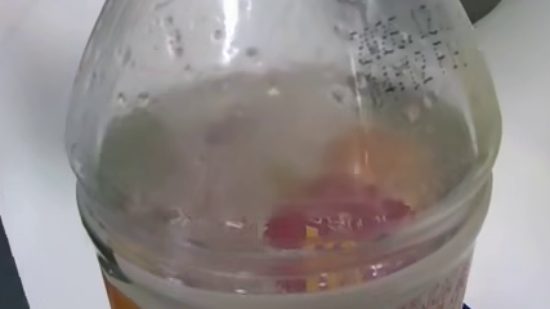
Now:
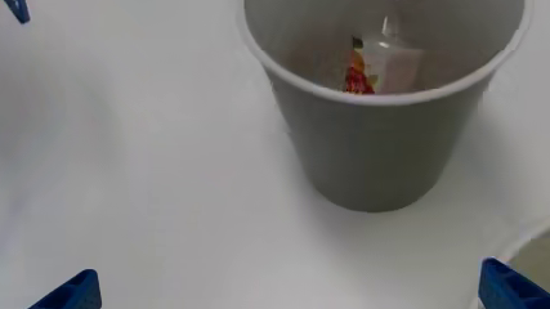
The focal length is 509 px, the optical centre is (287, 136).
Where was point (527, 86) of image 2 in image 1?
out of view
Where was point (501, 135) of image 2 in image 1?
out of view
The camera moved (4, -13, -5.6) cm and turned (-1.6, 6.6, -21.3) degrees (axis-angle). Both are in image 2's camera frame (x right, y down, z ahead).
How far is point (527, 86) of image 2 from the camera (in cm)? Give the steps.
Same point in image 1: out of view, so can't triangulate
Estimated depth ≈ 56.7 cm
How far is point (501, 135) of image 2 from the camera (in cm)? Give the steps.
Same point in image 1: out of view, so can't triangulate
Estimated depth ≈ 53.9 cm
